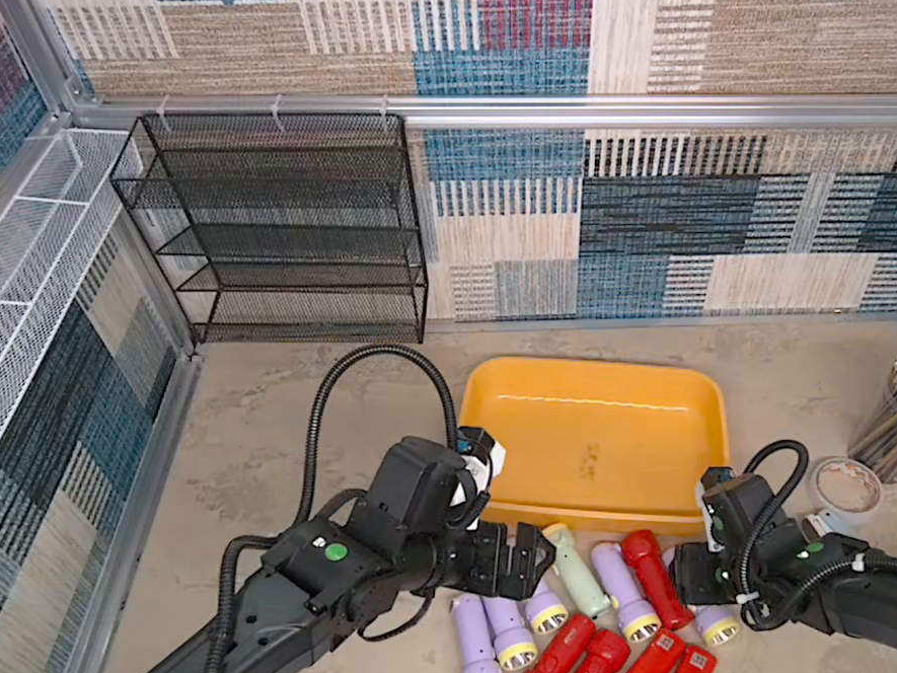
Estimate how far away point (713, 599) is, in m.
0.816
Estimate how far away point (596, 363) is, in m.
1.162
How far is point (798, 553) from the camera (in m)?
0.675
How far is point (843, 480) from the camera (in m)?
1.034
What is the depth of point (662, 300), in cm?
124.4
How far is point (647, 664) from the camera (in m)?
0.865
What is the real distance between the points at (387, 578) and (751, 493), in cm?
35.2
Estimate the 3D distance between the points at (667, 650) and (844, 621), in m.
0.279
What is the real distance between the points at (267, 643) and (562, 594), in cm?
48.3
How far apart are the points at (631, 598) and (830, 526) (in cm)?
27.6
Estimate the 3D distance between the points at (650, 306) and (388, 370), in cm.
43.2
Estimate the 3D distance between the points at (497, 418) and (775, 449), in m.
0.424
